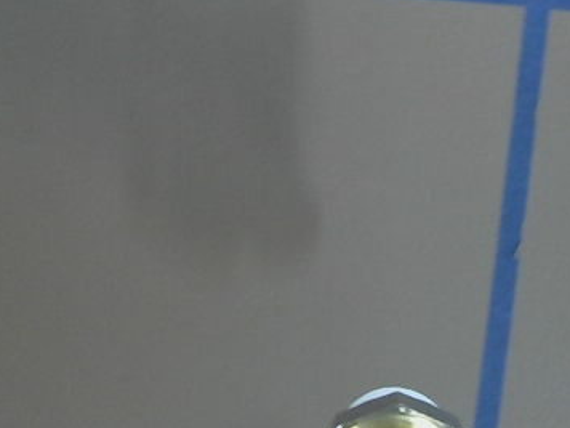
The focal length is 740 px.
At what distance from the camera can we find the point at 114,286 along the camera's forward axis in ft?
1.065

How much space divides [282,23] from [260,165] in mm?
60

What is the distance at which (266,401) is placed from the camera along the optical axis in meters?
0.323

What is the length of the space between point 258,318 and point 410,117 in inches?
4.17

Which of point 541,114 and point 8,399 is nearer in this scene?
point 541,114

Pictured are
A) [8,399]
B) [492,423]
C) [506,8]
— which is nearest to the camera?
[506,8]

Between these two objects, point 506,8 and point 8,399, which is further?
point 8,399

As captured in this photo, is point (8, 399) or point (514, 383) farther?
point (8, 399)

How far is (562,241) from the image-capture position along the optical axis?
301 millimetres

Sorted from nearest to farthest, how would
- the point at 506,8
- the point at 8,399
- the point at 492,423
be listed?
1. the point at 506,8
2. the point at 492,423
3. the point at 8,399

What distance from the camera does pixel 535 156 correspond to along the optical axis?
29.9 centimetres

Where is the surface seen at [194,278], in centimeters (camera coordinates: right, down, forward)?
(-3.8, 2.7, 32.1)

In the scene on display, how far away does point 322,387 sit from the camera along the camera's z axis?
1.050 ft

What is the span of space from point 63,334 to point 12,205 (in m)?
0.059

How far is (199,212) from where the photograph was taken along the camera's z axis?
1.040 ft

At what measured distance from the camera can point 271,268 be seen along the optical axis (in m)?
0.317

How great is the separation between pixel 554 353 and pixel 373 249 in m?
0.088

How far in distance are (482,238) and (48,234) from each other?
0.183 meters

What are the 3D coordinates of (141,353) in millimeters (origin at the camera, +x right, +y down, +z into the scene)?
(-61, 59, 327)

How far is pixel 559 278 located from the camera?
11.94 inches

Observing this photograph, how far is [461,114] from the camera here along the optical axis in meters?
0.300

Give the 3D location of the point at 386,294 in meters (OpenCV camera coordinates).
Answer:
(0.043, 0.034, 0.312)
